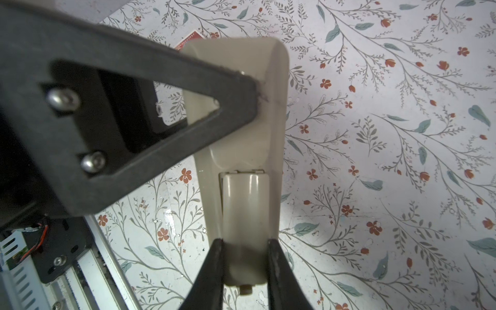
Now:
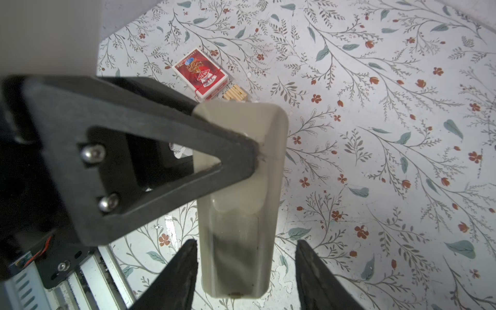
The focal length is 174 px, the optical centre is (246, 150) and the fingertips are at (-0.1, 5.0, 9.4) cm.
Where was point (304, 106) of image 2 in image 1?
[312, 91]
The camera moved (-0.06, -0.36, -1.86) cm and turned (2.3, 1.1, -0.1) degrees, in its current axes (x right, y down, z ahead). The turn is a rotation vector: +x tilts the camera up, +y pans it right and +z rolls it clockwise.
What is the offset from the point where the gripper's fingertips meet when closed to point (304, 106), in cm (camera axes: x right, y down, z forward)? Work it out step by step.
Match in image 1: (312, 91)
Lens distortion: small
Corrected for the turn = (312, 91) rotated by (-2.3, -1.1, 0.1) degrees = (307, 99)
Parallax in y = 99 - 106 = -7 px, too small to triangulate
Depth: about 29.3 cm
Right of the camera: about 9.9 cm
Down from the camera: about -7.0 cm
Offset = (right, down, depth) - fingertips = (9.9, -7.0, 29.3) - (-0.1, 5.0, 9.4) = (10.0, -12.0, 19.9) cm
Between the fingers? no
